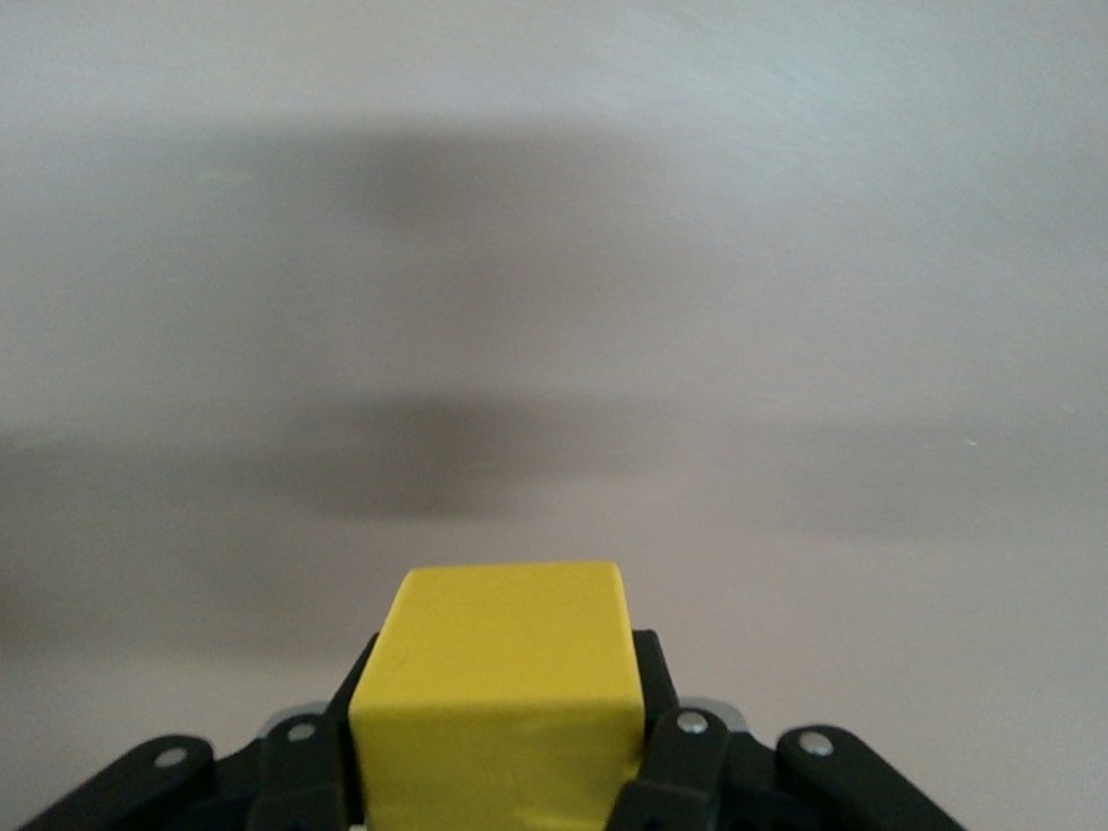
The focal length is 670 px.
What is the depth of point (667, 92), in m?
0.228
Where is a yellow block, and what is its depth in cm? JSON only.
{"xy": [497, 700], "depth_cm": 11.2}
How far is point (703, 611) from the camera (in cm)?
30.8
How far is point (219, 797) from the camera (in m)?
0.104
